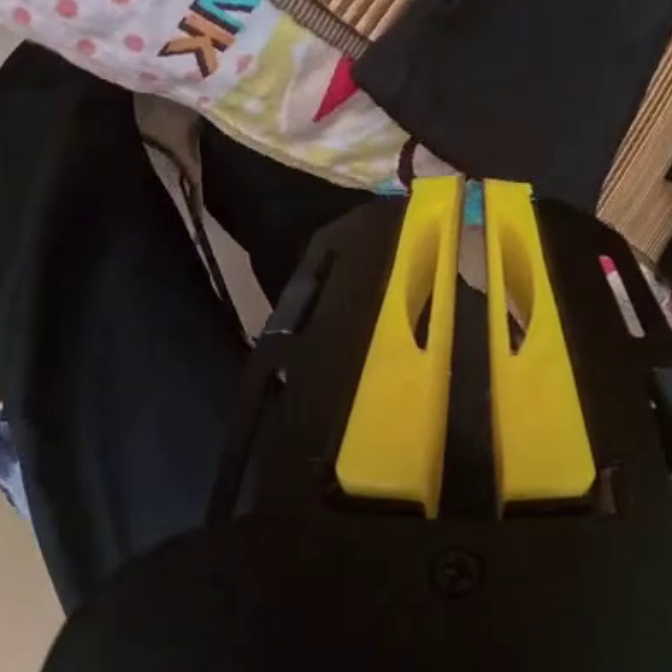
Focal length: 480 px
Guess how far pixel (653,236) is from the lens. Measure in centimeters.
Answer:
54.6
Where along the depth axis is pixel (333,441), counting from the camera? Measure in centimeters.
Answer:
7.5
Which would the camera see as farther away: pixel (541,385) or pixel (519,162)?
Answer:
pixel (519,162)
